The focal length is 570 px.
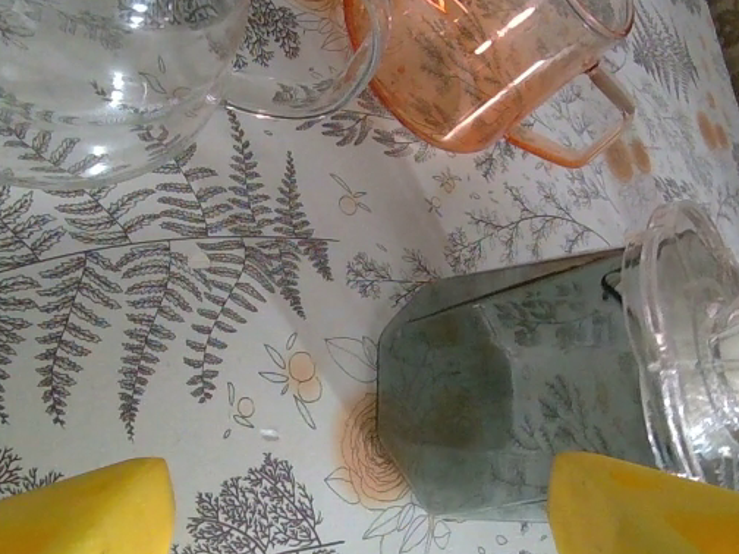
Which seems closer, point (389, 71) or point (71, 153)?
point (71, 153)

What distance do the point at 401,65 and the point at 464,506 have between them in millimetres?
171

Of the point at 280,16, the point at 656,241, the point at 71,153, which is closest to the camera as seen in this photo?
the point at 656,241

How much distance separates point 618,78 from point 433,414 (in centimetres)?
36.0

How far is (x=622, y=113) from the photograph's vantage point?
1.361ft

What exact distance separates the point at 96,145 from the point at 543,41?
0.517 feet

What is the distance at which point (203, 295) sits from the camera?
17.3 centimetres

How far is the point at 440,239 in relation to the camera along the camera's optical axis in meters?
0.253

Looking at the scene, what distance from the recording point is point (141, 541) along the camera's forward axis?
3.19 inches

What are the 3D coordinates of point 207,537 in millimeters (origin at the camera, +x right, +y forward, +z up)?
(-45, 158, -73)

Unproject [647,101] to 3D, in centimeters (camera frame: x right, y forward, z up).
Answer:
(22.3, 46.2, 14.1)

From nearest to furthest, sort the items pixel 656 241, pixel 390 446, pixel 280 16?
pixel 656 241 → pixel 390 446 → pixel 280 16

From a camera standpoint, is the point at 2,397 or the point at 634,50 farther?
the point at 634,50

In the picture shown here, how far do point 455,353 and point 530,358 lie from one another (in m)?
0.026

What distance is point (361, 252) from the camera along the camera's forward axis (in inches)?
8.66

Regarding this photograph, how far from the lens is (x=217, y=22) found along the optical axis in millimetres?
197

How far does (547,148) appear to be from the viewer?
0.333 meters

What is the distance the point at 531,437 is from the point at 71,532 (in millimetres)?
120

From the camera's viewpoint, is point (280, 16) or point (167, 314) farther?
point (280, 16)

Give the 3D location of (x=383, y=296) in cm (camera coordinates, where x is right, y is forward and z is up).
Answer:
(0.5, 22.2, -0.8)

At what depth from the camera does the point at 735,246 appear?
519 millimetres

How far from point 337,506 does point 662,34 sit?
533 millimetres

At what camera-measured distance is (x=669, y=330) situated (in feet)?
0.421
